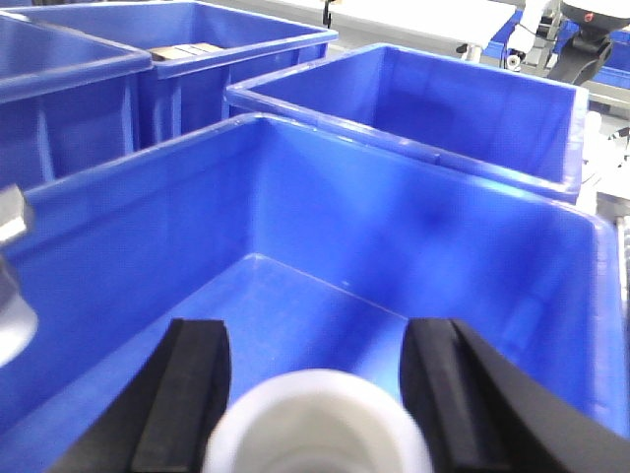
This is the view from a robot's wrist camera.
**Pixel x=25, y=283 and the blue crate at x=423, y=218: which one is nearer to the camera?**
pixel x=25, y=283

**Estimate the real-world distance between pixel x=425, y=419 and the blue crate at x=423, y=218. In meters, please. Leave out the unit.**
0.337

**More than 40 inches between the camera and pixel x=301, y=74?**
Nope

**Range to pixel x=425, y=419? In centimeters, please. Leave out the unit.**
9.3

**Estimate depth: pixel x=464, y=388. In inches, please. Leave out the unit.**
3.5

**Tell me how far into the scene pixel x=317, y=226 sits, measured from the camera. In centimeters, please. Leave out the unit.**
47.3

